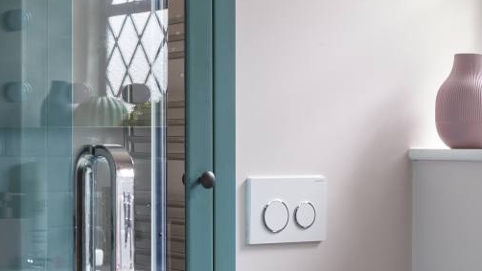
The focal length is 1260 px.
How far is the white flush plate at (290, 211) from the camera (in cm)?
281.6
